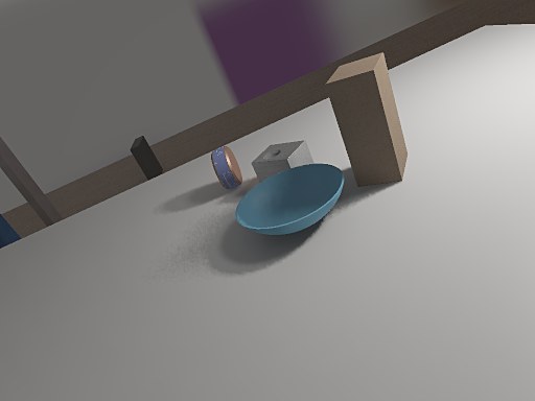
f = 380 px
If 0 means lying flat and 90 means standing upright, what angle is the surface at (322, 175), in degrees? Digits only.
52
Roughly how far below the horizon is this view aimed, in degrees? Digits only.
26
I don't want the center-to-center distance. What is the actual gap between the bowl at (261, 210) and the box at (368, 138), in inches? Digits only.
0.7
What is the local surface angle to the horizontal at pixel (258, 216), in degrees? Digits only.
38
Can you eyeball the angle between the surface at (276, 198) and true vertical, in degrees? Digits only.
53
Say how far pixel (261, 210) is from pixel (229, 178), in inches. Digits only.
5.9
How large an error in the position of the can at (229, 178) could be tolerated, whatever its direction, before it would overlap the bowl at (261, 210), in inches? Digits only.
4.2
